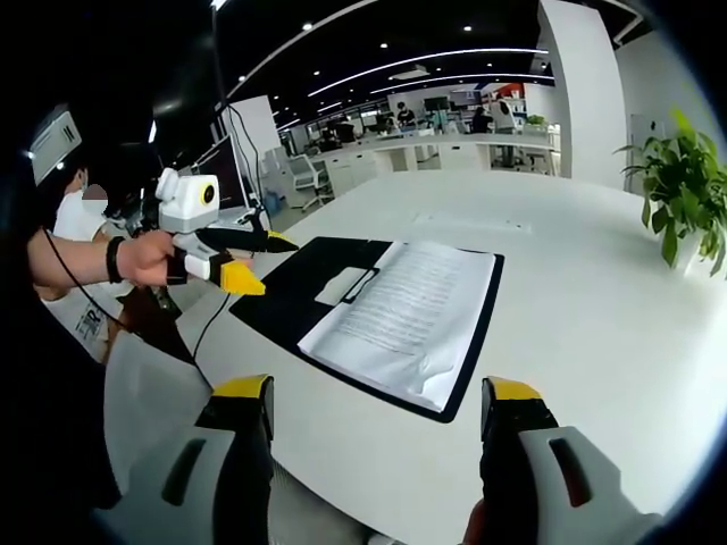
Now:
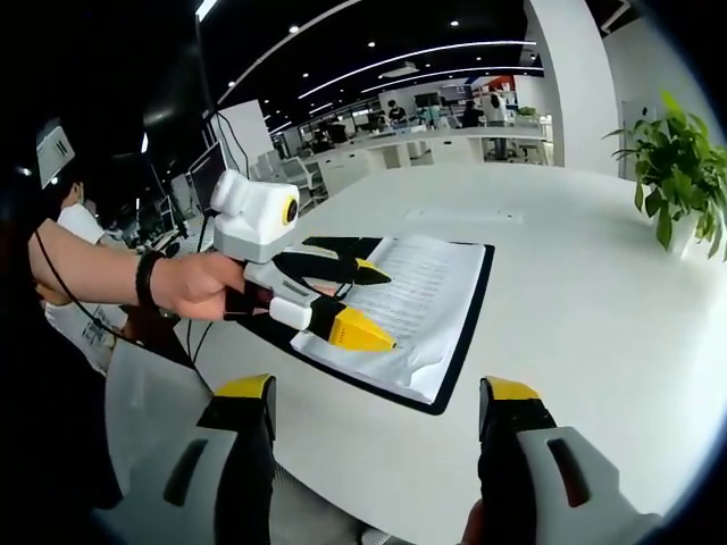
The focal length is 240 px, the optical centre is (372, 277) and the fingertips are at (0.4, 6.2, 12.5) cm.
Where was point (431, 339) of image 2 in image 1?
[442, 347]
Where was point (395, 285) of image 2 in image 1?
[406, 290]
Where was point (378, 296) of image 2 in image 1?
[389, 301]
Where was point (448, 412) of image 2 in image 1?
[456, 420]
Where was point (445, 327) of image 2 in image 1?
[456, 335]
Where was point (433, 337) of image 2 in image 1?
[444, 345]
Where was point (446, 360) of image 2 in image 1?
[457, 368]
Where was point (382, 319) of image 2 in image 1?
[392, 324]
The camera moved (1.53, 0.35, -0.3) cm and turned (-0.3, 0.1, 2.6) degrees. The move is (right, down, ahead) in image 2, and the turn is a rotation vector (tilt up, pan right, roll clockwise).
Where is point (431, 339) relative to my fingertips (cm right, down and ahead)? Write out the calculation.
Match in image 1: (442, 347)
Lens distortion: too large to triangulate
Estimated depth ≈ 26.7 cm
Right of the camera ≈ 6.8 cm
Down from the camera ≈ 7.2 cm
From the fingertips = (right, down, depth) - fingertips = (6.8, 7.2, 26.7) - (0.4, 6.2, 12.5) = (6.4, 1.0, 14.2) cm
Between the fingers? no
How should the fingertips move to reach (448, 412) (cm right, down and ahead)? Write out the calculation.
Match in image 1: (456, 420)
Lens distortion: too large to triangulate
Estimated depth ≈ 20.3 cm
Right of the camera ≈ 7.5 cm
Down from the camera ≈ 13.4 cm
From the fingertips = (right, down, depth) - fingertips = (7.5, 13.4, 20.3) - (0.4, 6.2, 12.5) = (7.1, 7.2, 7.8) cm
Between the fingers? no
